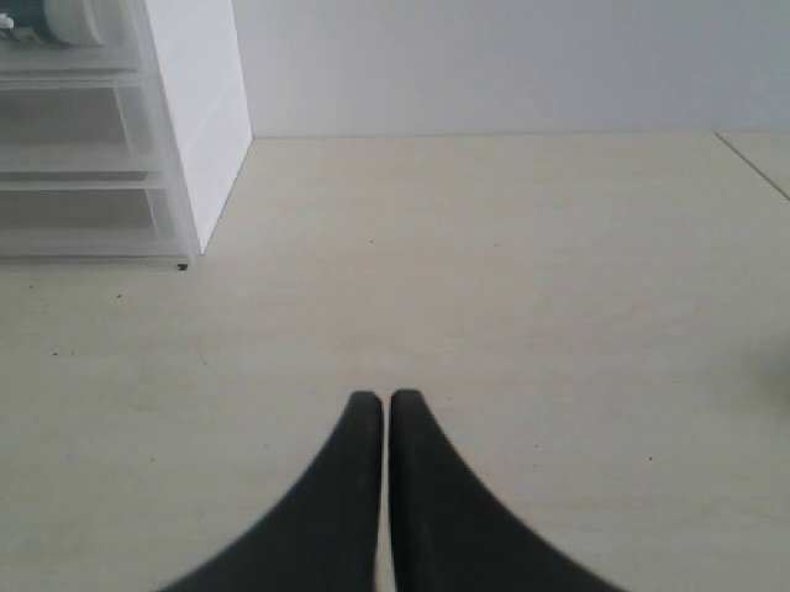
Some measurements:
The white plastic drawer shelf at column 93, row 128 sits sixteen inches from the camera.
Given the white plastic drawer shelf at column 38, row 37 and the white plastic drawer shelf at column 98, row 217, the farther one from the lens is the white plastic drawer shelf at column 98, row 217.
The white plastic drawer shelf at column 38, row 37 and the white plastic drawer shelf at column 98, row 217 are five inches apart.
